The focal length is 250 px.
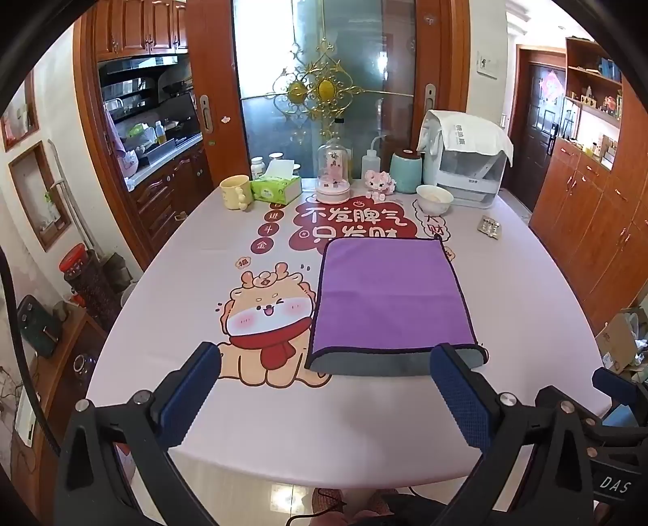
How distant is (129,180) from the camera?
3.440ft

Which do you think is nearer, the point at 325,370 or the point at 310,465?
the point at 310,465

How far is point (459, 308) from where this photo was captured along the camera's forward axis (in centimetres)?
42.7

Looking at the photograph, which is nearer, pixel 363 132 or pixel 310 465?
pixel 310 465

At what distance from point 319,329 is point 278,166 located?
0.546 meters

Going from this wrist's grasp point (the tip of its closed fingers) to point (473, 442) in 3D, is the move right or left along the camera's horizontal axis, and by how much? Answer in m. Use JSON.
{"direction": "right", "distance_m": 0.053}

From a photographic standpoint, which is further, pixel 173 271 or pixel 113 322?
pixel 113 322

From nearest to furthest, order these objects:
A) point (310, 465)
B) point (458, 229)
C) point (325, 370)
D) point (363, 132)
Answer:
point (310, 465)
point (325, 370)
point (458, 229)
point (363, 132)

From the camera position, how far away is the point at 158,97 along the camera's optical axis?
4.948 feet

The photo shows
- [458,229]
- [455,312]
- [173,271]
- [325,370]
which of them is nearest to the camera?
[325,370]

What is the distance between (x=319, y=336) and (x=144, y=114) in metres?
2.475

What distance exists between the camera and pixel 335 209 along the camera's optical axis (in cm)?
69.9

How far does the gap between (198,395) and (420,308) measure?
0.421 meters

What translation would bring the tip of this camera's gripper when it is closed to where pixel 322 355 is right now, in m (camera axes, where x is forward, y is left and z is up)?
(0.223, -0.001, -0.085)

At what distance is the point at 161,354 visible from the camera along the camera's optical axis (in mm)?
375

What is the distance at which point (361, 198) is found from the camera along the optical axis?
2.450 ft

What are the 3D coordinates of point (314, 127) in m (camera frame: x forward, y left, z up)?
(0.781, 0.028, 0.526)

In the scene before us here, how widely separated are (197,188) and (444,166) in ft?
6.272

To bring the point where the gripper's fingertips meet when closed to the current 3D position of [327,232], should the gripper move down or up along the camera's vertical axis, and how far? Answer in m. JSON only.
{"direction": "up", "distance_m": 0.139}

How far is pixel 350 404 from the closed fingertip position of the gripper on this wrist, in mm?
246

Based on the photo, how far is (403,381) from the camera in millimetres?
339

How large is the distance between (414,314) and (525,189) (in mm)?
3234

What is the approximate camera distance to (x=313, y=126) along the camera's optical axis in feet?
2.551

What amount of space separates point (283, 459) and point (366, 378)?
0.173 meters

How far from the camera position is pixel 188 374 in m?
0.079

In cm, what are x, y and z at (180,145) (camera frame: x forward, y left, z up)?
(156.6, 113.8, 103.0)

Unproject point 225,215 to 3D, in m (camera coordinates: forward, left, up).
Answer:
(0.707, 0.295, 0.178)
